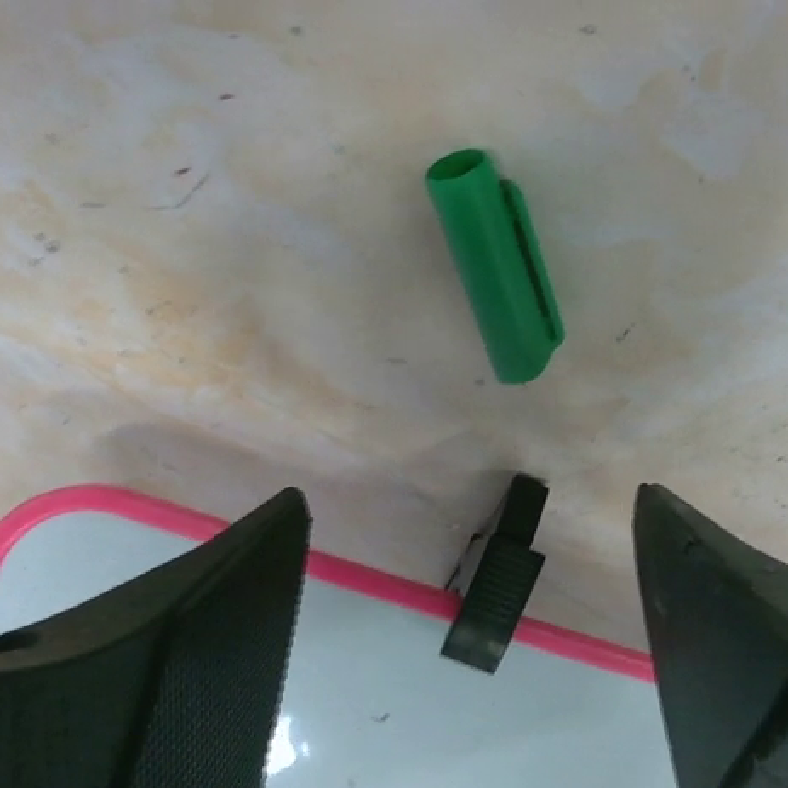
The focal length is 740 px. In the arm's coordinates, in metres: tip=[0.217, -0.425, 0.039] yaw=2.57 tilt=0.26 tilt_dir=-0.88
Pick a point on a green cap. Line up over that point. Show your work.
Green cap: at (477, 199)
Going straight down, the gripper lands at: (495, 430)
Error right in the image ≈ -0.002 m
Error up in the image ≈ 0.062 m
Image right, in the arm's axes = (cos(yaw), sin(yaw)) = (cos(2.57), sin(2.57)) = (-0.841, 0.541)
Image up, in the arm's axes = (-sin(yaw), cos(yaw)) = (-0.541, -0.841)
Move = error right × image right + error up × image up = -0.002 × (-0.841, 0.541) + 0.062 × (-0.541, -0.841) = (-0.032, -0.053) m
New position = tip + move = (0.217, -0.425) + (-0.032, -0.053) = (0.185, -0.478) m
Length of the move = √((-0.032)² + (-0.053)²) = 0.062 m
Lined up to begin with (within 0.02 m)? 0.062 ≥ 0.02, so no
